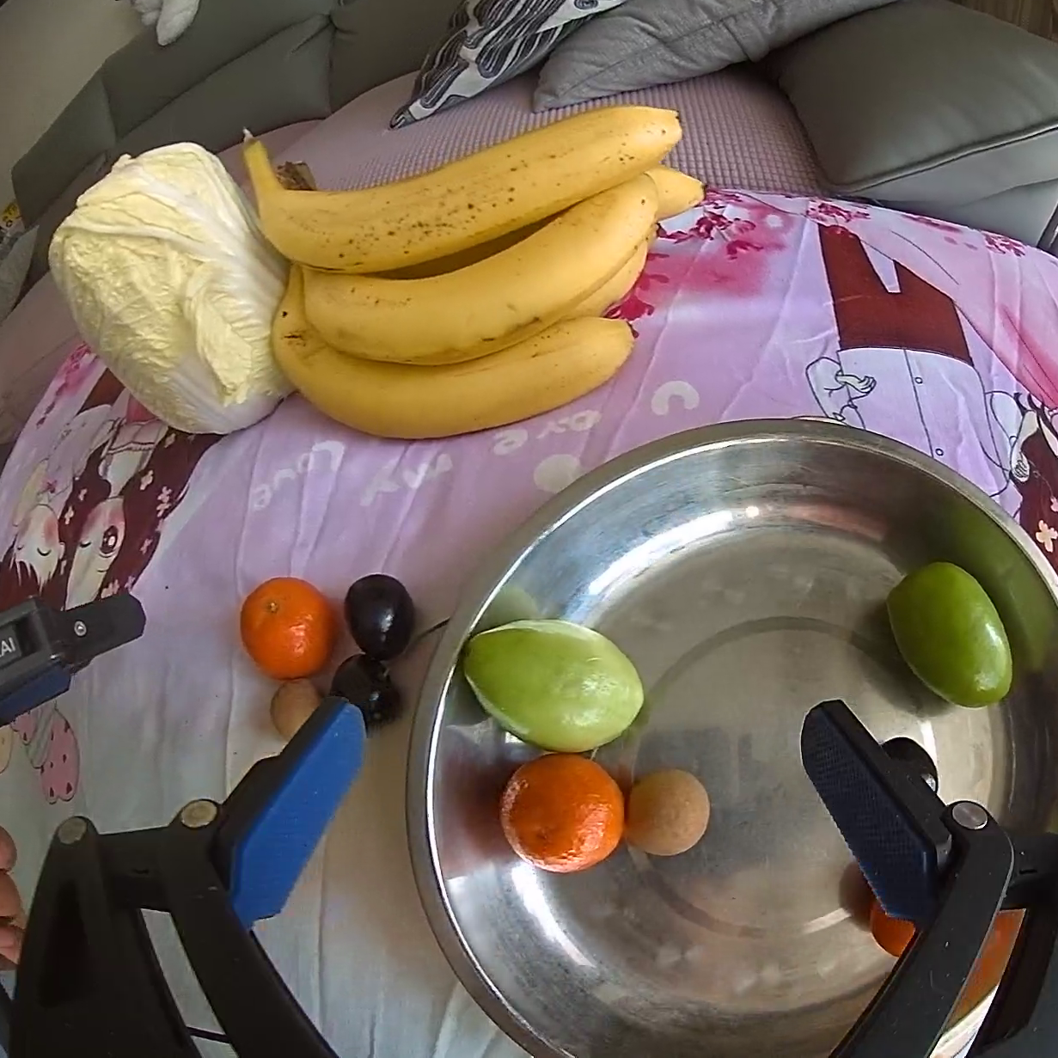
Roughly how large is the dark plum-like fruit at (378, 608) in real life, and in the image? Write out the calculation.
Actual size: about 3.2 cm
Endpoints: (367, 575), (395, 658)
Size in the image = sqrt((395 - 367)^2 + (658 - 575)^2) = 88 px
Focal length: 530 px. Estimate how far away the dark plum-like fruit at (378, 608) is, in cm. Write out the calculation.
Distance from the camera = focal length * actual size / size in the image = 530 * 3.2 / 88 = 19.3 cm
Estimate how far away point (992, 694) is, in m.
0.13
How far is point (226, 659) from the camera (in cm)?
20.3
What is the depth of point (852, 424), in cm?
20.2
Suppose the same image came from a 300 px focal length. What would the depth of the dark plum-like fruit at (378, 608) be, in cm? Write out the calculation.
Distance from the camera = focal length * actual size / size in the image = 300 * 3.2 / 88 = 10.9 cm
